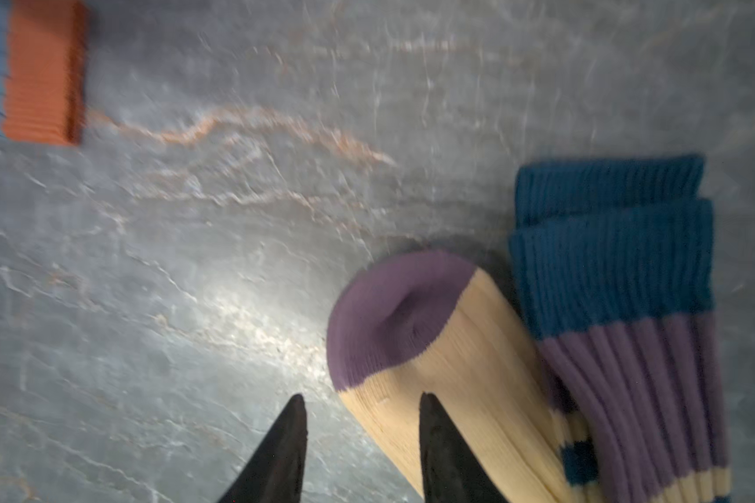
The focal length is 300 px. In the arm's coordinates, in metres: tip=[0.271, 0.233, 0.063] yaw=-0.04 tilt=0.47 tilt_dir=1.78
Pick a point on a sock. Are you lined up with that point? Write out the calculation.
Sock: pixel (426, 331)
Where the gripper would land: (371, 371)
Offset right in the image ≈ 0.023 m
Offset up in the image ≈ 0.017 m
Image right, in the arm's axes = (cos(yaw), sin(yaw)) = (cos(-0.04), sin(-0.04)) = (0.999, -0.040)
Image up, in the arm's axes = (-sin(yaw), cos(yaw)) = (0.040, 0.999)
Move = offset right * image right + offset up * image up = 0.023 * (0.999, -0.040) + 0.017 * (0.040, 0.999) = (0.024, 0.016) m
Target = tip + move = (0.271, 0.233) + (0.024, 0.016) = (0.295, 0.249) m
Length of the move = sqrt(0.024^2 + 0.016^2) = 0.029 m
Lined up (within 0.02 m)? 0.029 >= 0.02, so no
